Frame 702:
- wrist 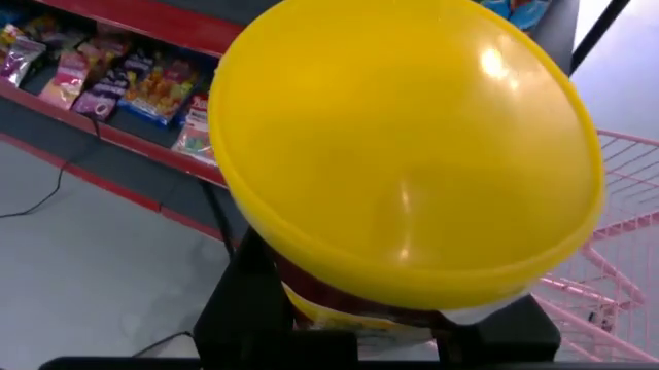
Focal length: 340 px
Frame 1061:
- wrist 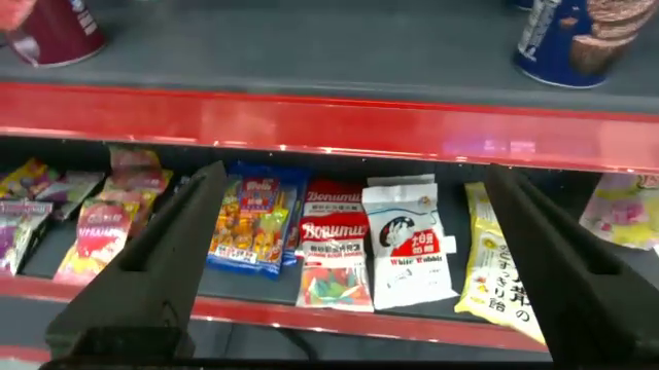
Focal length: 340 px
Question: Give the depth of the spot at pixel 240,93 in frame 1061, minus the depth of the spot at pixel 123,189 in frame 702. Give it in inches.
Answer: -38.5 inches.

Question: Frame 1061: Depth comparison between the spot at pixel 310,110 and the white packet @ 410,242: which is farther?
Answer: The white packet @ 410,242.

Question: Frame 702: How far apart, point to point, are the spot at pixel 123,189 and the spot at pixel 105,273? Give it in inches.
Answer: Around 11.9 inches.

